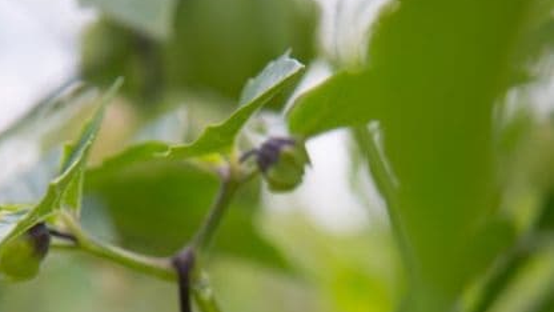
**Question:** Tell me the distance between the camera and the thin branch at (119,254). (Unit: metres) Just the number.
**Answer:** 0.300

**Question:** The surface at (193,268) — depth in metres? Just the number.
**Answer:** 0.306

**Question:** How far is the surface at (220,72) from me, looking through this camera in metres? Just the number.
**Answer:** 0.483

